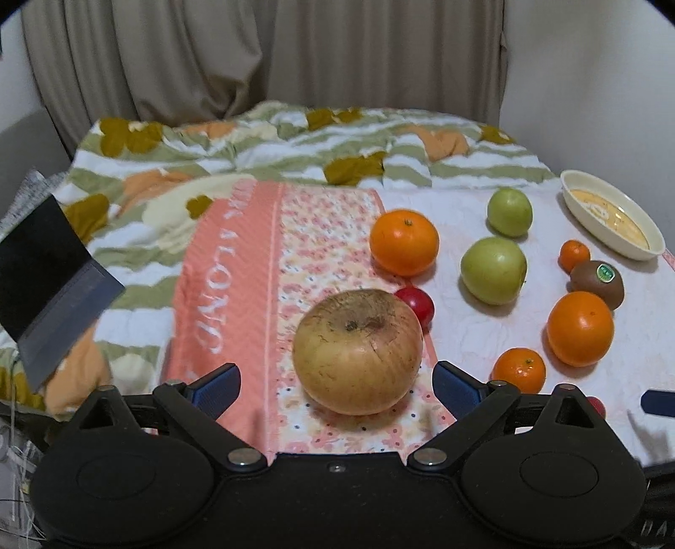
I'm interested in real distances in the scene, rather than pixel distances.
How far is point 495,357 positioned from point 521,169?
86.8 centimetres

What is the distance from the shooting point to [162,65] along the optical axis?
861mm

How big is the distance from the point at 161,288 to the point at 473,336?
0.520 meters

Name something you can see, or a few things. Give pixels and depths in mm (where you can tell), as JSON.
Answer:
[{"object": "big yellow-brown apple", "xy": [358, 351], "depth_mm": 147}, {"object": "striped quilt", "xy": [295, 144]}, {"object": "open dark laptop", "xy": [47, 270]}, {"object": "pink flowered cloth", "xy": [228, 279], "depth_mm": 254}]

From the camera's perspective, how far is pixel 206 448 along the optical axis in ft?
0.206

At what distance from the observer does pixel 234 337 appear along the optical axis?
0.222 metres

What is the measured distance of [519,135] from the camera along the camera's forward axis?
111.4 centimetres

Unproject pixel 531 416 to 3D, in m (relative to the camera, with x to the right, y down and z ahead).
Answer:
(0.064, 0.041, 0.085)

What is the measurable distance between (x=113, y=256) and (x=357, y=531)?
746mm

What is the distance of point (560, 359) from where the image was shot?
7.92 inches

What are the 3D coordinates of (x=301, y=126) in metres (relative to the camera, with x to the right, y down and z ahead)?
(-0.130, -0.588, 0.986)

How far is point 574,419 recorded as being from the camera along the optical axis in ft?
0.246

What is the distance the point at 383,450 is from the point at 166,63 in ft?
4.646

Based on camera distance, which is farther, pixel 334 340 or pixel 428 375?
pixel 428 375

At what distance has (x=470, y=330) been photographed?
0.225 meters

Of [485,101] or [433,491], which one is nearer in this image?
[433,491]

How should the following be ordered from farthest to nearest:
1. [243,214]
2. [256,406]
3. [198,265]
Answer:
[243,214]
[198,265]
[256,406]

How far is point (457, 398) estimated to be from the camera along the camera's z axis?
117 millimetres
